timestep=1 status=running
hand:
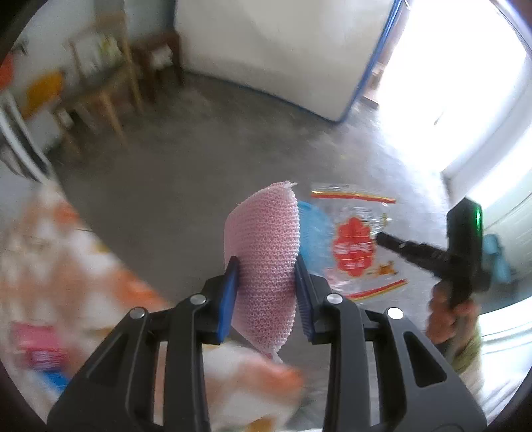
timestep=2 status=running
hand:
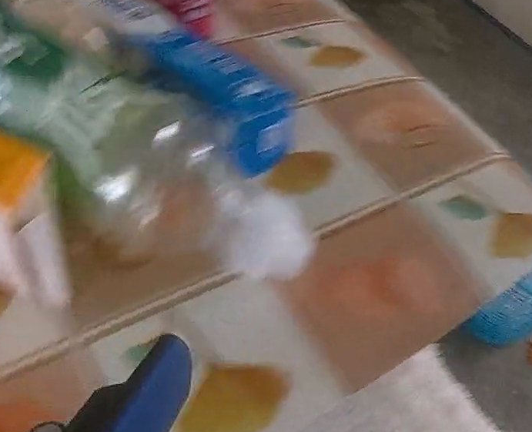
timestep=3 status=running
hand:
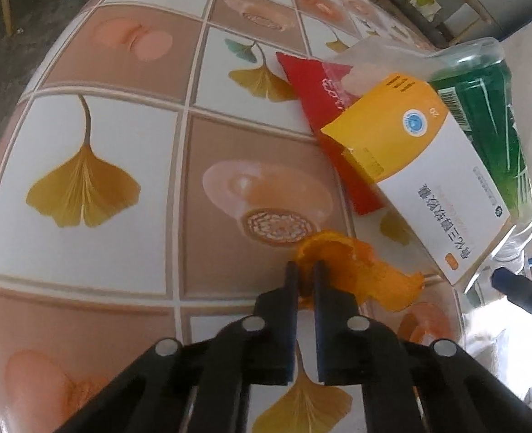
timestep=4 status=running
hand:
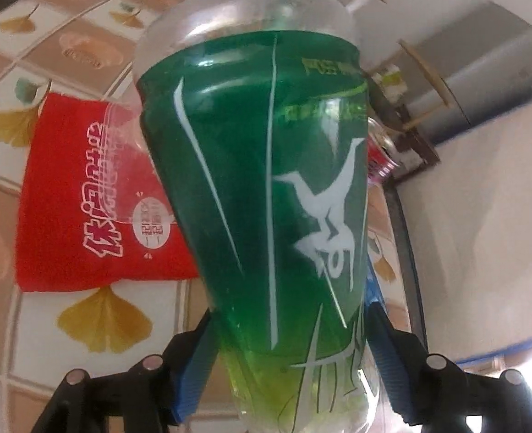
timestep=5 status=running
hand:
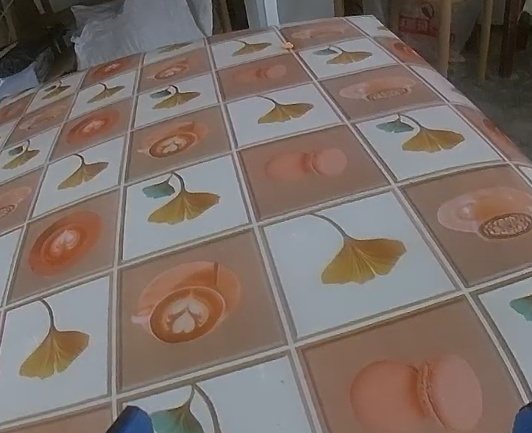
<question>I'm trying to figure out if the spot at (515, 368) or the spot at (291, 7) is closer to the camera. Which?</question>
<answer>the spot at (515, 368)</answer>
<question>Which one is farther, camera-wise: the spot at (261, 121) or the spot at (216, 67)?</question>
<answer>the spot at (216, 67)</answer>
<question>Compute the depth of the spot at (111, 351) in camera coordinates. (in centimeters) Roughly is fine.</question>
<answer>24 centimetres</answer>
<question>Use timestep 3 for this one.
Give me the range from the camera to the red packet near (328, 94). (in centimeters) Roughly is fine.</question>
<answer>20 centimetres</answer>
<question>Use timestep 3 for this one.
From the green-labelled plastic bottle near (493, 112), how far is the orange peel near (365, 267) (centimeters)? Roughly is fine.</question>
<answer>14 centimetres</answer>
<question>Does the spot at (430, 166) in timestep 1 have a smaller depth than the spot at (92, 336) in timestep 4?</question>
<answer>no</answer>
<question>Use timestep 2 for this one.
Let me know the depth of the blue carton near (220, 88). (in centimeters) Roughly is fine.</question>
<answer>25 centimetres</answer>
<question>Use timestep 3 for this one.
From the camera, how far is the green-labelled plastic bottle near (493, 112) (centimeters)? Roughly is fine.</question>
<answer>13 centimetres</answer>
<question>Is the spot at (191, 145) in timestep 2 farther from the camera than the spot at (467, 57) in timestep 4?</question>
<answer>no</answer>
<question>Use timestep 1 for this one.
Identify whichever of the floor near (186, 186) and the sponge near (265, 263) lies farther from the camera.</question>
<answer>the floor</answer>
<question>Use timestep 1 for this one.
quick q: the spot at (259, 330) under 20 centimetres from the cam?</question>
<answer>yes</answer>
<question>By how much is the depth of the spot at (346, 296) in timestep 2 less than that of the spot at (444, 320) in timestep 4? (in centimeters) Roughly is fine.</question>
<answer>102 centimetres</answer>
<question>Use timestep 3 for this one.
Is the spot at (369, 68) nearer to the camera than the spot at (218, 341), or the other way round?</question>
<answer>the spot at (218, 341)</answer>
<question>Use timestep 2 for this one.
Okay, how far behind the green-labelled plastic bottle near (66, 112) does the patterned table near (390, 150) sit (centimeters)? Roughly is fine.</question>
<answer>12 centimetres</answer>
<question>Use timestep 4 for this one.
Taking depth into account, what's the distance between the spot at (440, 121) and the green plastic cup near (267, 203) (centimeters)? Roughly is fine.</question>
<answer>220 centimetres</answer>
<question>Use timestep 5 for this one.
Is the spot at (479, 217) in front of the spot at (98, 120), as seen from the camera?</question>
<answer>yes</answer>
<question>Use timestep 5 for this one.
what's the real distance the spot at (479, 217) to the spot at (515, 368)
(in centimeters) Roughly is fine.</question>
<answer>11 centimetres</answer>
